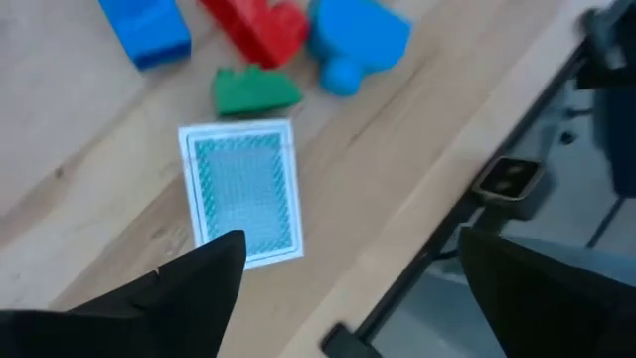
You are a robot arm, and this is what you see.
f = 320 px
### If a line-scan sensor read this frame column by column starting from the right edge, which would it capture first, the green block @ (256, 89) or the small blue block @ (359, 36)?
the small blue block

### Which way, left or right in the camera's view, would the green block @ (256, 89) move if kicked on the side turned toward the small blue block @ (359, 36)?
left

